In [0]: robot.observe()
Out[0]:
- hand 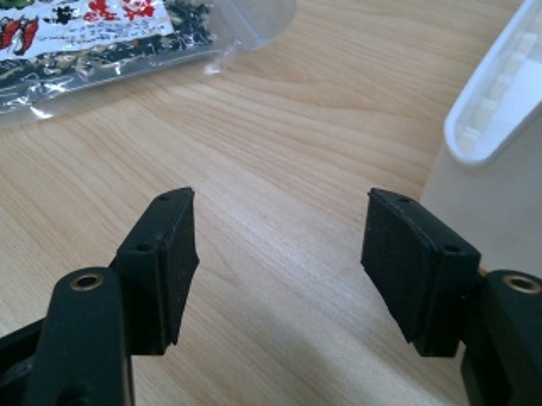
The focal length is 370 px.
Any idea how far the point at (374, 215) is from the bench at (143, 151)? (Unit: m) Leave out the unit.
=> 0.135
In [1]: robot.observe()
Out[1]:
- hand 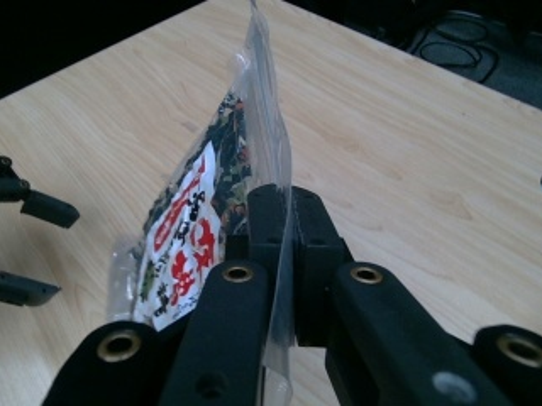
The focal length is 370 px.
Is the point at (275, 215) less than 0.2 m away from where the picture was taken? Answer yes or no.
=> Yes
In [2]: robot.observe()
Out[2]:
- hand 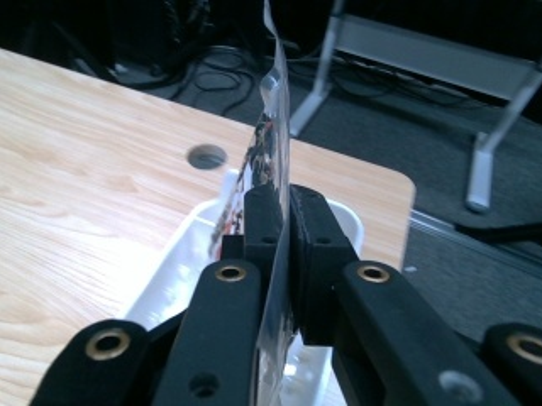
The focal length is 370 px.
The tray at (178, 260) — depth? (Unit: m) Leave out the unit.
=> 0.321
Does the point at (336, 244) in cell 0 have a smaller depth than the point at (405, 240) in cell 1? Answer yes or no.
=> Yes
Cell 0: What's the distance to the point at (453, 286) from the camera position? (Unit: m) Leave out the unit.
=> 0.075
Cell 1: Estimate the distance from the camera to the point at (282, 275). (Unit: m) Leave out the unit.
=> 0.079
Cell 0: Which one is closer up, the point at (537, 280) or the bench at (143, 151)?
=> point at (537, 280)
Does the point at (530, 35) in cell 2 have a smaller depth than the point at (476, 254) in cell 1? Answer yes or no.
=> No
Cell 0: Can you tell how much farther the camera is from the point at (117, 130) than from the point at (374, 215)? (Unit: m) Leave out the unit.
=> 0.100
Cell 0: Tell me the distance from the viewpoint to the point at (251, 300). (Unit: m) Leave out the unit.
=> 0.147
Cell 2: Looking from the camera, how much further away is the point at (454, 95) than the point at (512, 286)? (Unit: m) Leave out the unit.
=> 0.698
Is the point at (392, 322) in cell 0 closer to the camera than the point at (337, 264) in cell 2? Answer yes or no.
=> No
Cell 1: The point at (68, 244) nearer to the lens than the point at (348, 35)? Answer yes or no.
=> Yes
